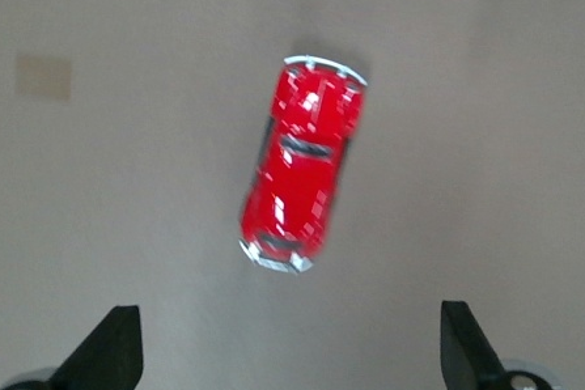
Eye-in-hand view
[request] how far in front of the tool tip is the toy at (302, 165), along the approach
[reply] Approx. 94 mm
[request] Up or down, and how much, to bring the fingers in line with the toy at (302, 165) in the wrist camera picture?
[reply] 32 mm up
